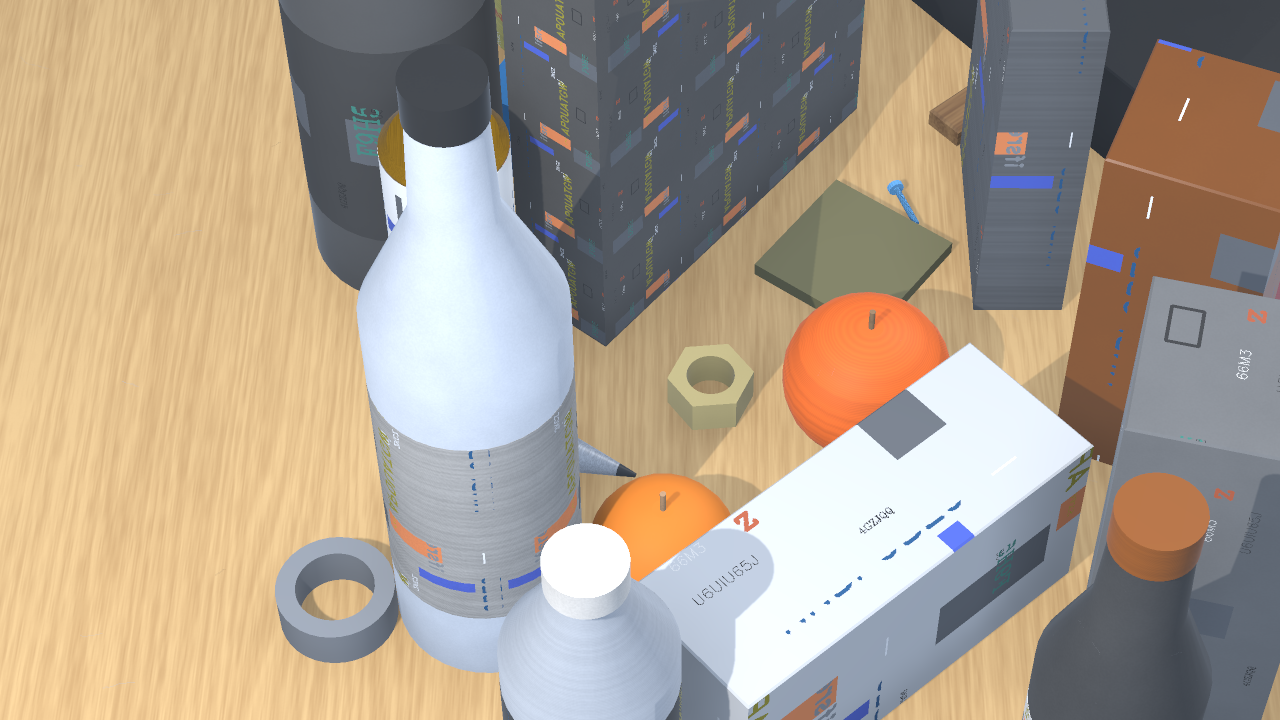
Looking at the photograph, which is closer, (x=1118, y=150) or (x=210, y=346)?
(x=1118, y=150)

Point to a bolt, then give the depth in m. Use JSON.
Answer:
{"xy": [897, 191], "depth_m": 1.242}

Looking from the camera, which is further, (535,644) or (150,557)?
(150,557)

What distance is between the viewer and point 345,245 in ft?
3.919

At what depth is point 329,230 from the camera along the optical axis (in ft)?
3.926

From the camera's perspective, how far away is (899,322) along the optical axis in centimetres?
112.0

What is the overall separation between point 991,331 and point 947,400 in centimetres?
14.2

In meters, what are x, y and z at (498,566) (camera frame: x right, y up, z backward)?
(-0.053, -0.078, -1.034)

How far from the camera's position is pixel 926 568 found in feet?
3.330

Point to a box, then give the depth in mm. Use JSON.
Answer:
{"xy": [1174, 217], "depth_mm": 1024}

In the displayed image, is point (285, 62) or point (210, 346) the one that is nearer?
point (210, 346)

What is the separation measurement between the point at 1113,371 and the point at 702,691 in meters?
0.228

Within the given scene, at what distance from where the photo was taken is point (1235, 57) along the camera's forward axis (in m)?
1.224

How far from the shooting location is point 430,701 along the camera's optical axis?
3.559ft

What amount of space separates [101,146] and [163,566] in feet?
0.788

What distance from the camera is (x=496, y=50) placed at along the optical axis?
1145 mm

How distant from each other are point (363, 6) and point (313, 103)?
0.074m

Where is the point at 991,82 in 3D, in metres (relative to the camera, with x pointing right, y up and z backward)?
(0.146, 0.115, -1.136)

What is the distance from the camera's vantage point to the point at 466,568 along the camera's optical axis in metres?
1.034
